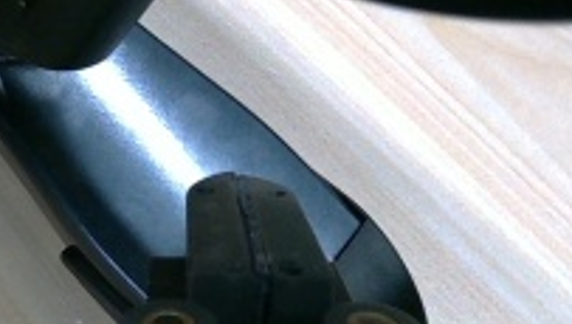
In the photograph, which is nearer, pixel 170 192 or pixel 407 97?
pixel 170 192

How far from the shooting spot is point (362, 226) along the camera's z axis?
0.125m

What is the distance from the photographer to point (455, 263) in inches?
5.69

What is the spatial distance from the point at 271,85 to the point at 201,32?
2.4cm

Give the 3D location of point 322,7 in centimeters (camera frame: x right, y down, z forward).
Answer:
(0.9, -4.3, 17.5)

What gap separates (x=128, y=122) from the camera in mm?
123

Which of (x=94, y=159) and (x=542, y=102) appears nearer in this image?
(x=94, y=159)

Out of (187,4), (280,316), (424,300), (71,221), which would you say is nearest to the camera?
(280,316)

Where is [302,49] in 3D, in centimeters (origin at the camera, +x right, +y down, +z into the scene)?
(0.4, -3.0, 16.6)

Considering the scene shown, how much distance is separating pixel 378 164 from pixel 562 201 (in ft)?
0.151

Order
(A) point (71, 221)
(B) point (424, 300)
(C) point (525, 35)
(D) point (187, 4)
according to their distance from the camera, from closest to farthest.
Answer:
(A) point (71, 221) < (B) point (424, 300) < (D) point (187, 4) < (C) point (525, 35)

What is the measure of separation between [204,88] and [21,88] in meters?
0.039

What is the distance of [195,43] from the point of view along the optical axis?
0.518 ft

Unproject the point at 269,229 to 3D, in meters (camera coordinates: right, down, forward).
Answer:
(-0.002, 0.009, 0.079)

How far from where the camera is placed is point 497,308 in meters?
0.141

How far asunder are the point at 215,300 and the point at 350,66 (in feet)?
0.362

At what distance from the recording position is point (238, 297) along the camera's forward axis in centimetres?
6.7

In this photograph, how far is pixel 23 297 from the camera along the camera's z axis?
0.114 m

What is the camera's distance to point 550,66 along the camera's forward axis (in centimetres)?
18.5

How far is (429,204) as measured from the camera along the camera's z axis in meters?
0.151

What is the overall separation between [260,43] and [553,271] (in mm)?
88

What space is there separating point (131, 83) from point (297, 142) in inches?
1.70
